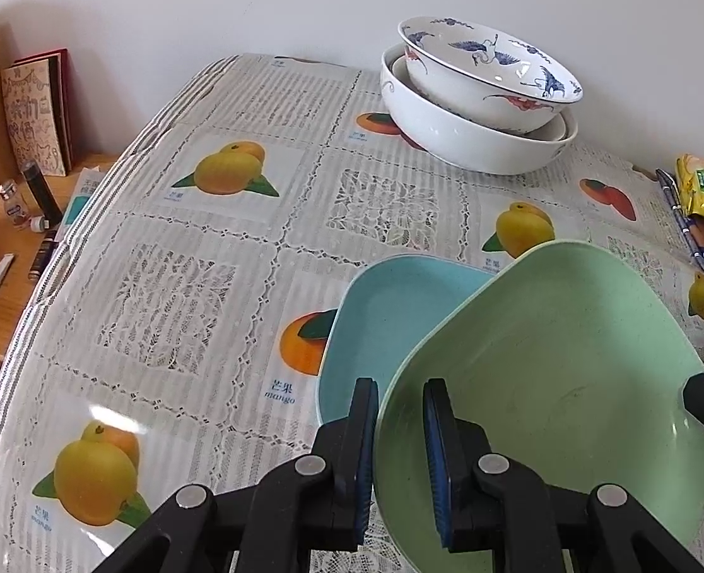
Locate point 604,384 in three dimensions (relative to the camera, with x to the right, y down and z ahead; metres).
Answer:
(0.105, 0.042, 0.135)

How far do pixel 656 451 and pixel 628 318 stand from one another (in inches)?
2.55

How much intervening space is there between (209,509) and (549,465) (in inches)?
4.87

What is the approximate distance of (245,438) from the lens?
0.615 feet

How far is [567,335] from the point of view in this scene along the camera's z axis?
0.138 m

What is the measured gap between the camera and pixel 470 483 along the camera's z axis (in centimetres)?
7.0

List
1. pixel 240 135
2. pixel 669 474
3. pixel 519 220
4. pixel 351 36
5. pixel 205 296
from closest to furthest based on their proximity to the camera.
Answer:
pixel 669 474
pixel 205 296
pixel 519 220
pixel 240 135
pixel 351 36

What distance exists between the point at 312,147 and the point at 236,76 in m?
0.166

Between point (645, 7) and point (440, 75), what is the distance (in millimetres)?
321

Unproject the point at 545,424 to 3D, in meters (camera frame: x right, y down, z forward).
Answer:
(0.074, 0.054, 0.130)

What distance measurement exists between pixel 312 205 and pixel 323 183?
2.5 cm

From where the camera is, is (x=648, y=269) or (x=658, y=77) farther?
(x=658, y=77)

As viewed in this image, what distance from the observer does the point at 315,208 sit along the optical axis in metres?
0.280

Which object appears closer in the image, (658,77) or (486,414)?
(486,414)

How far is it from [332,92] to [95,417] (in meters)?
0.366

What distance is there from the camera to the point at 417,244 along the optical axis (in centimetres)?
27.3

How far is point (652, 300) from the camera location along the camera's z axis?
12.8 cm

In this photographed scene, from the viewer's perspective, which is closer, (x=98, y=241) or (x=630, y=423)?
(x=630, y=423)

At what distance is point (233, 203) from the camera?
0.274 metres

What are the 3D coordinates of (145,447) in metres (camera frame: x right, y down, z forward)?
(-0.113, 0.084, 0.174)

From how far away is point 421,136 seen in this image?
0.974ft

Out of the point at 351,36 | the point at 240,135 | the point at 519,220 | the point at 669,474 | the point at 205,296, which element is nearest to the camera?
the point at 669,474

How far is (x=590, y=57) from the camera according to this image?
348mm
